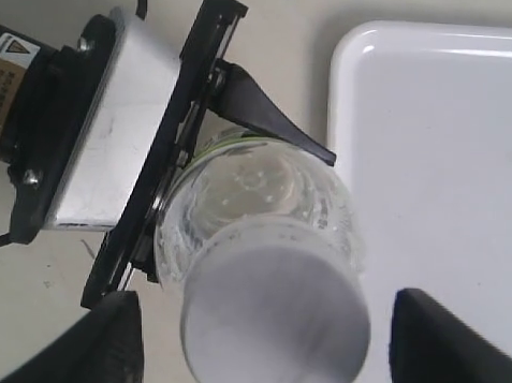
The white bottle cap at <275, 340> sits 1.4 centimetres from the gripper's fingertips.
